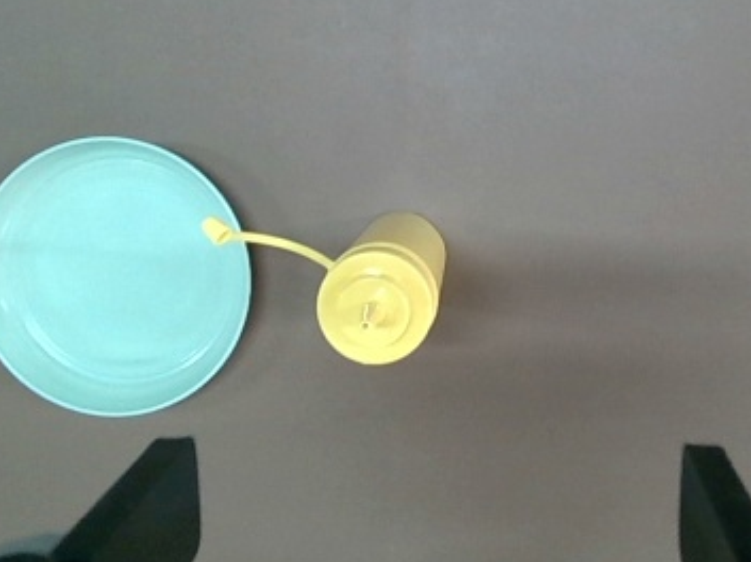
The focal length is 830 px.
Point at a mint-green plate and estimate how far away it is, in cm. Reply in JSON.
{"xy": [105, 299], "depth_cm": 59.3}
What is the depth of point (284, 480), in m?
0.61
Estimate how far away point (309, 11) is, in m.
0.59
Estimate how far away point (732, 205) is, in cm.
59.3
